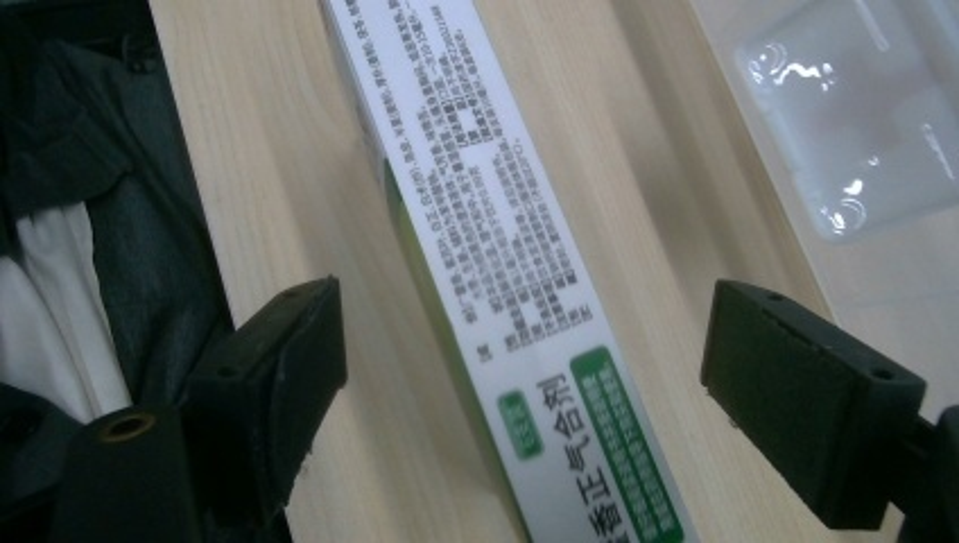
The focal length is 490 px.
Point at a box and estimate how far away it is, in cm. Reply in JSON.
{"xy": [498, 261], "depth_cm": 8.8}
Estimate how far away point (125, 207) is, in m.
0.262
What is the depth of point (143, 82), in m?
0.276
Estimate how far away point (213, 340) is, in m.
0.264
